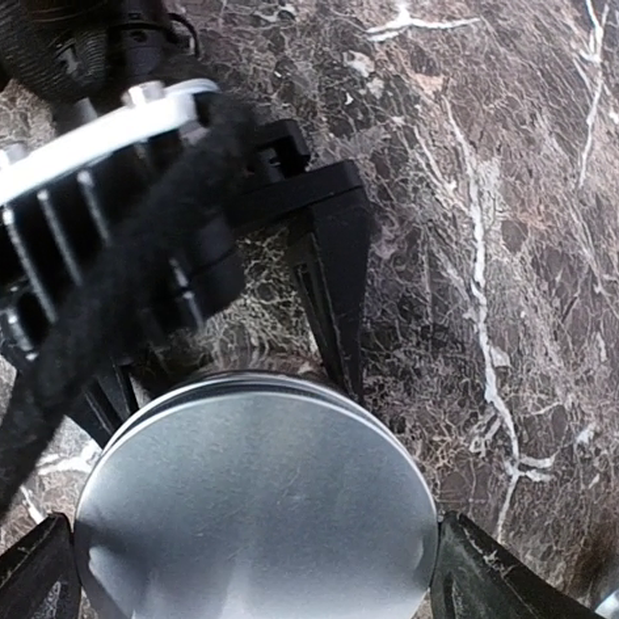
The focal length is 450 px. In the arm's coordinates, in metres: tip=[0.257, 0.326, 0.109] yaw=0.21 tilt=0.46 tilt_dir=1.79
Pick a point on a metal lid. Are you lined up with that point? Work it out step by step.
Metal lid: pixel (252, 501)
Where the gripper would land: (254, 543)
Error right in the picture ≈ 0.000 m
Error up in the picture ≈ 0.012 m
Picture right, in the arm's axes = (cos(yaw), sin(yaw)) = (cos(0.21), sin(0.21)) = (0.978, 0.208)
Picture up, in the arm's axes = (-sin(yaw), cos(yaw)) = (-0.208, 0.978)
Move = error right * picture right + error up * picture up = 0.000 * (0.978, 0.208) + 0.012 * (-0.208, 0.978) = (-0.002, 0.012) m
Goal = tip + move = (0.257, 0.326) + (-0.002, 0.012) = (0.255, 0.338) m
Length of the move = sqrt((-0.002)^2 + 0.012^2) = 0.012 m
Lined up (within 0.02 m)? 0.012 < 0.02, so yes
